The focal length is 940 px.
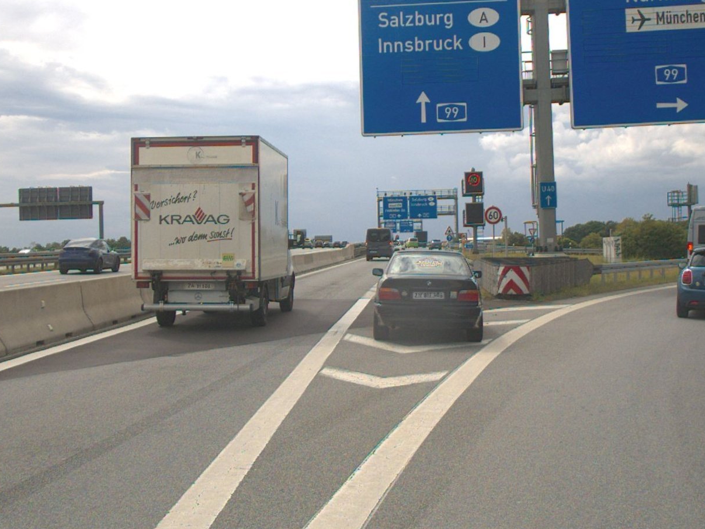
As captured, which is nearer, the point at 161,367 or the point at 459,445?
the point at 459,445

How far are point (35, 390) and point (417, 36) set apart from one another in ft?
86.5

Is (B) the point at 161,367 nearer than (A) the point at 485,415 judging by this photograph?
No

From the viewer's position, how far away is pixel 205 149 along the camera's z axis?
14868mm

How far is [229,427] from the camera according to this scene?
786cm

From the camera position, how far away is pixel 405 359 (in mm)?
12303

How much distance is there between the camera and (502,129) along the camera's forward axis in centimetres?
3374

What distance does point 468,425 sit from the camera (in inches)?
311

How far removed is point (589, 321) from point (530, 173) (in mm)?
17935

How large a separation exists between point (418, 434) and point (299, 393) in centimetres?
223

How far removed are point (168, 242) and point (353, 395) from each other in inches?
254

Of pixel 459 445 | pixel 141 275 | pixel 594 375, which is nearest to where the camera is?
pixel 459 445

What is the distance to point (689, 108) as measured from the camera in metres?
33.5

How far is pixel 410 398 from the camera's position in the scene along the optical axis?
932 cm

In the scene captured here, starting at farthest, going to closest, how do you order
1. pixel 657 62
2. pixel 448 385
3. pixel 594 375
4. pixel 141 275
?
pixel 657 62 → pixel 141 275 → pixel 594 375 → pixel 448 385

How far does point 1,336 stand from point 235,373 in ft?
12.4

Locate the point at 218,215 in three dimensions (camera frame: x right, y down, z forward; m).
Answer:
(-2.14, -0.74, 14.90)

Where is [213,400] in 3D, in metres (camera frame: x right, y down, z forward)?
(-1.34, 1.24, 9.06)

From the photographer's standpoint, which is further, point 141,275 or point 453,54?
point 453,54

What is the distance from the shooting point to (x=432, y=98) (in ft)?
111

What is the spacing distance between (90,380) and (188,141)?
5.45 m

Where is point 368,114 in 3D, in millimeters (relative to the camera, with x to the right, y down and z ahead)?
(579, -5136, 33905)

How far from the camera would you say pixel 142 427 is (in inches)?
305
